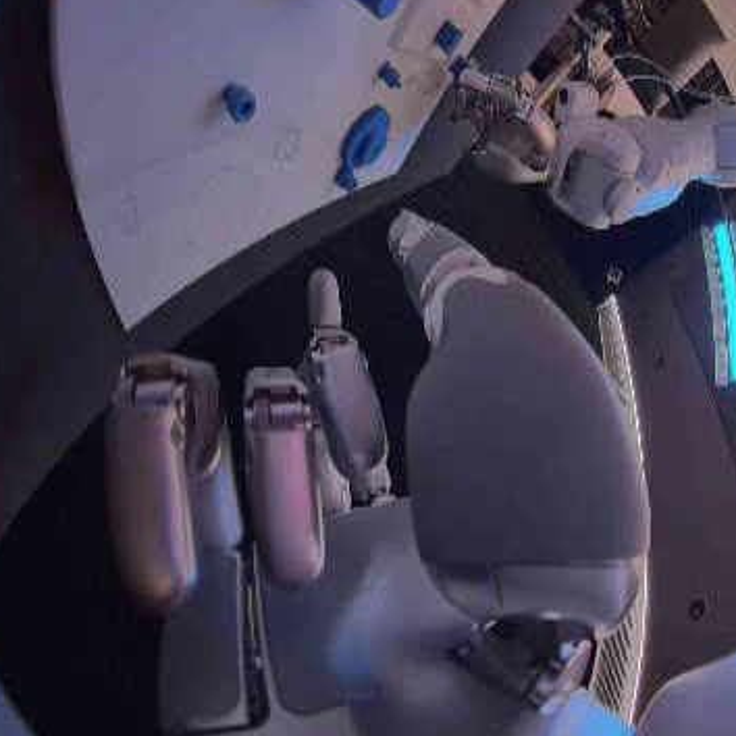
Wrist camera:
Please compute the straight-line distance between pixel (327, 88) and pixel (375, 48). (in cm)
About 4.7 cm.
State how much farther from the camera pixel (331, 144) is than pixel (373, 50). (in cm)
6.3 cm, approximately.
What's the camera's distance to pixel (356, 146) (cm)?
I'd say 23.1 cm.
From the camera's point of view, is pixel (171, 109) or pixel (327, 88) farther away?
Pixel (327, 88), I'd say.
Could you estimate how far pixel (375, 48) is from the camera (cm)?
Around 15.4 cm.
Could you estimate how far pixel (221, 163) is from the camera (cm)?
Roughly 14.1 cm.
